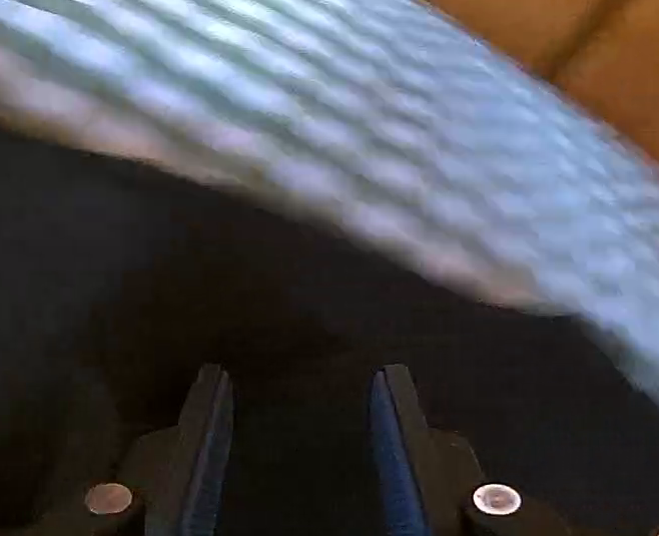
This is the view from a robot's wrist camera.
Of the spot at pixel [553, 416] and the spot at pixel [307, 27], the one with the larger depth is the spot at pixel [307, 27].
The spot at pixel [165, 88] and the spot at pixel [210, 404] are 6 in apart.
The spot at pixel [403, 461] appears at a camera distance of 4 in.
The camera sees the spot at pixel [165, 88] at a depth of 8 in.
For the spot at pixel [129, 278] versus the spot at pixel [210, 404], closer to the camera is the spot at pixel [210, 404].
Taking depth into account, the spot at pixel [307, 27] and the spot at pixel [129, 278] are 7 in apart.
